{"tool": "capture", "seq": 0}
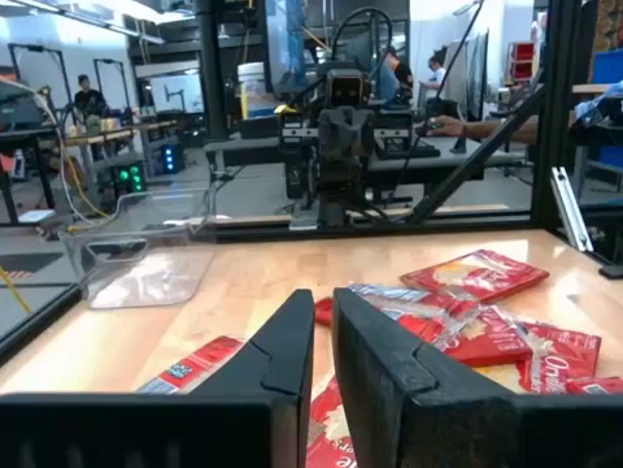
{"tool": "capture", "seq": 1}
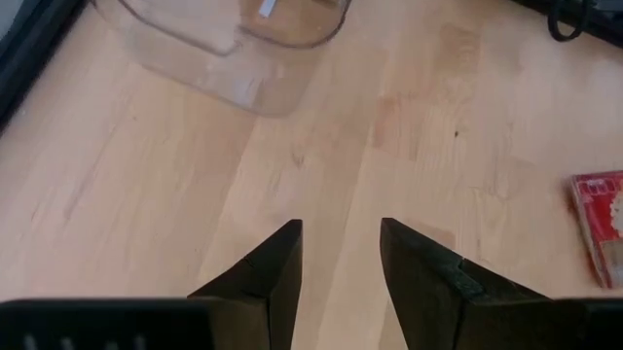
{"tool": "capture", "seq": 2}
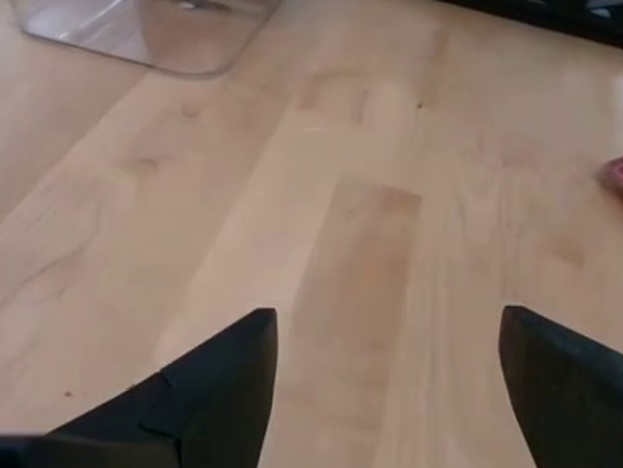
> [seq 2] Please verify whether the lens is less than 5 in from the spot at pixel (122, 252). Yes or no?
No.
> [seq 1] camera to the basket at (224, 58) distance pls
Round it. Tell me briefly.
Depth: 10 in.
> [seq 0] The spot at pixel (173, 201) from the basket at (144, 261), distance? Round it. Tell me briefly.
Around 8 in, point to point.
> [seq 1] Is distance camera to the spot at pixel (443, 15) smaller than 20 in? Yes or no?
Yes.
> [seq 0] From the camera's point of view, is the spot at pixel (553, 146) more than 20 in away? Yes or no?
Yes.
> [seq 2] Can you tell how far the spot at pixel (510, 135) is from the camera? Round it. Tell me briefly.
Estimated at 14 in.
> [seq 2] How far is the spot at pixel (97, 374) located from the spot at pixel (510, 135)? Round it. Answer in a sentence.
The distance is about 11 in.
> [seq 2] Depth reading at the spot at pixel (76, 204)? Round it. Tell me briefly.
10 in or so.
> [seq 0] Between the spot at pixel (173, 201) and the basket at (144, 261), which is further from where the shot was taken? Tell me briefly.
The spot at pixel (173, 201), by depth.
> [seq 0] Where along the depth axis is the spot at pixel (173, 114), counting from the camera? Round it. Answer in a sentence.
I'd estimate 183 in.
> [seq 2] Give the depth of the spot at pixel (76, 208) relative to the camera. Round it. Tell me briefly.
Looks like 10 in.
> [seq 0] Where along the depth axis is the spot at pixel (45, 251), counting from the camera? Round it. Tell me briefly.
128 in from the camera.
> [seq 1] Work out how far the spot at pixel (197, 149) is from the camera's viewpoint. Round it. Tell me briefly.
9 in.
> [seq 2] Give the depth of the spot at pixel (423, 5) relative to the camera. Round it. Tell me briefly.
Approximately 19 in.
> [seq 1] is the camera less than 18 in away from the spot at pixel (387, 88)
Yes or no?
Yes.
